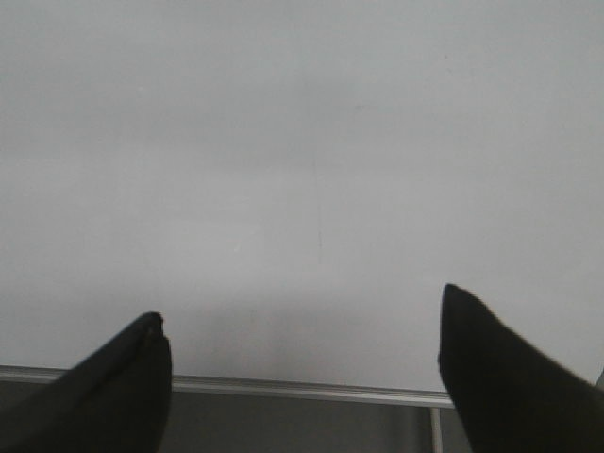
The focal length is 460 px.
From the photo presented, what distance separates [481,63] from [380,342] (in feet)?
0.721

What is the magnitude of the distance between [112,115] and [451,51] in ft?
0.667

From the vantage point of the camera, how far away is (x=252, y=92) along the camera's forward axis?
0.909ft

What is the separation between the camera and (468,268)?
0.335 m

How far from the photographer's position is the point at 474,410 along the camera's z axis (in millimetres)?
97

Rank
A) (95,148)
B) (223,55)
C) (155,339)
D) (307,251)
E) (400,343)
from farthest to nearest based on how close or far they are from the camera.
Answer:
(400,343), (307,251), (95,148), (223,55), (155,339)

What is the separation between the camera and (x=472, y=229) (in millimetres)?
319

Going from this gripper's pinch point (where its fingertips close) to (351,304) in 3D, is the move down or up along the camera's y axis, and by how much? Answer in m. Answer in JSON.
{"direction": "down", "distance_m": 0.036}

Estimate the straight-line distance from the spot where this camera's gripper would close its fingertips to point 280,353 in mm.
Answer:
280

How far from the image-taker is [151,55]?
0.880ft

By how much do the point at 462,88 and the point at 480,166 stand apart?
0.053 metres

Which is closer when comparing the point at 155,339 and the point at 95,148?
the point at 155,339

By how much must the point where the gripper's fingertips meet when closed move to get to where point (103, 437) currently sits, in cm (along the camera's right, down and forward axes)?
(-3.6, 0.6, -3.6)

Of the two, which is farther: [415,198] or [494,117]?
[415,198]

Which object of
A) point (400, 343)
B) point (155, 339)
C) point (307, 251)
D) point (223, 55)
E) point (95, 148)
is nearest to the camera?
point (155, 339)

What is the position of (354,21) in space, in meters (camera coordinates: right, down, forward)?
(0.030, -0.106, 0.255)

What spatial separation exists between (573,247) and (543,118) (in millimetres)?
102

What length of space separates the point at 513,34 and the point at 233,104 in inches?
6.37

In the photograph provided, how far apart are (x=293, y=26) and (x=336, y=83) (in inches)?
1.56

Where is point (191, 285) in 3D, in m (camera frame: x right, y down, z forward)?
(-0.082, 0.053, 0.351)

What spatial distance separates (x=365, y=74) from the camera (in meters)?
0.269

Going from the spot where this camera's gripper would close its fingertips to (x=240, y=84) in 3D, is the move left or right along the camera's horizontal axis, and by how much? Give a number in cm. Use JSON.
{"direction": "left", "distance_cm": 3.8}

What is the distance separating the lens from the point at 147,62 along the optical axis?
0.887ft

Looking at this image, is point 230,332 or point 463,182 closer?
point 463,182

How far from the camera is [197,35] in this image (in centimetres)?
26.2

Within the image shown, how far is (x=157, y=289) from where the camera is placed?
35.4cm

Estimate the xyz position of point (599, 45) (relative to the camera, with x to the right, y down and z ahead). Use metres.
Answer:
(0.165, -0.093, 0.257)
